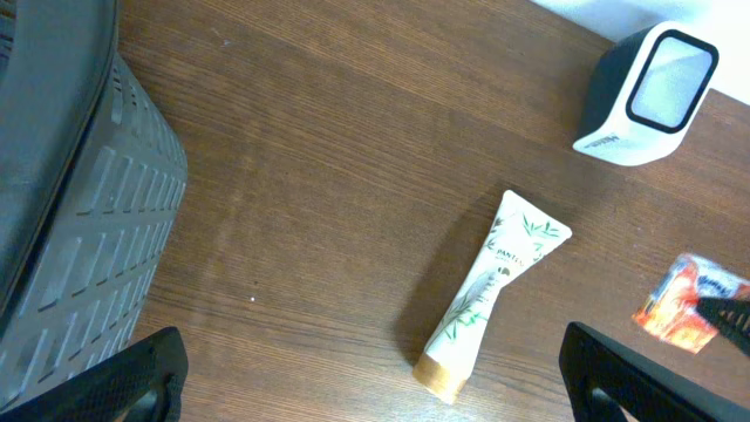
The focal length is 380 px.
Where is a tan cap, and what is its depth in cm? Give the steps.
Location: (443, 385)
Edge pixels: (416, 365), (457, 392)
Apparent size = sqrt((457 - 416)**2 + (392 - 365)**2) = 49 px
True size ~ 4.4 cm
Depth = focal length * true size / apparent size = 380 * 4.4 / 49 = 34.1 cm
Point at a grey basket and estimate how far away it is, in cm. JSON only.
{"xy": [74, 311], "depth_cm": 16.5}
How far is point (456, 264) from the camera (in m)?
0.403
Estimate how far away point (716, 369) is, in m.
0.471
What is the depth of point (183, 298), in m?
0.348
